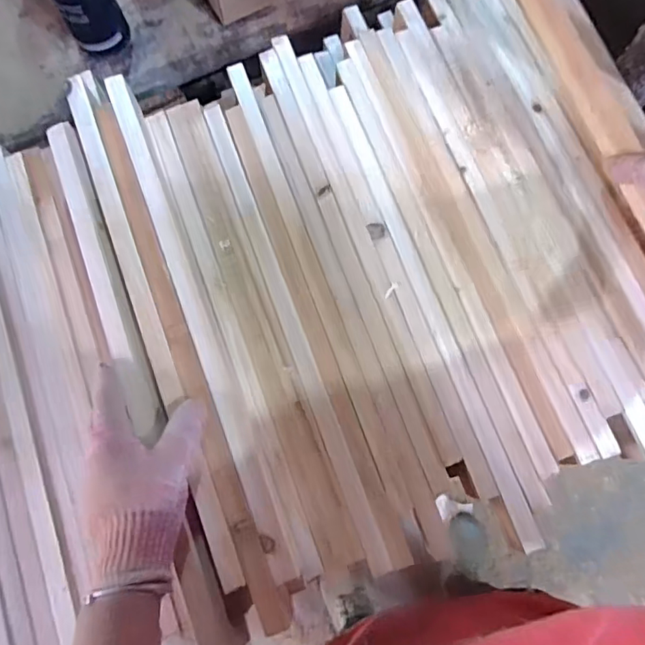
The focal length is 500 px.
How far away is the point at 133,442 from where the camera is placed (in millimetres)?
398

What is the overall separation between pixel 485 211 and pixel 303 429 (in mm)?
285

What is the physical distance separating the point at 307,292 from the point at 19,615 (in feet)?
1.241

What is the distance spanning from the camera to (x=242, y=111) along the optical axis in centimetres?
55.4

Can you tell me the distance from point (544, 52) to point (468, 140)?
15.6 centimetres

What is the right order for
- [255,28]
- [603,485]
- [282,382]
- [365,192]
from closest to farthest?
1. [282,382]
2. [365,192]
3. [255,28]
4. [603,485]

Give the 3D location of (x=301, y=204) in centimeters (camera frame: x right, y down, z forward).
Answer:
(-2.2, -12.2, 52.4)

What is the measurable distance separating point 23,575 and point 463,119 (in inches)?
24.08

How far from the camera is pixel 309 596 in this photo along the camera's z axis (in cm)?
121.7

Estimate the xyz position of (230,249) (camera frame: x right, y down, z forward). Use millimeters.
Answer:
(-93, -74, 513)

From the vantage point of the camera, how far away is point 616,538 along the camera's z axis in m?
1.282

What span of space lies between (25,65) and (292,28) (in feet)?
1.213

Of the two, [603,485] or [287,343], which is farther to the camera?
[603,485]

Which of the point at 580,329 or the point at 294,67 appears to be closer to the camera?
the point at 580,329

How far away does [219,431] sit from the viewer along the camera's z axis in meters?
0.417

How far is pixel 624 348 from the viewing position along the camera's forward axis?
478mm

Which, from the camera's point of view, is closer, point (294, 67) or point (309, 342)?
point (309, 342)

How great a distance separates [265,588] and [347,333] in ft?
0.754

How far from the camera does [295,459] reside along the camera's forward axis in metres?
0.461

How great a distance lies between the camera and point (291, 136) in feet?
1.787

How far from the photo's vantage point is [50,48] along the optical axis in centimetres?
71.1

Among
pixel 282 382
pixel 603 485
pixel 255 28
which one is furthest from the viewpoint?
pixel 603 485

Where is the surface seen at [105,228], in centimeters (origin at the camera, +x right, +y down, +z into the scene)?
(-20.0, -8.7, 46.5)
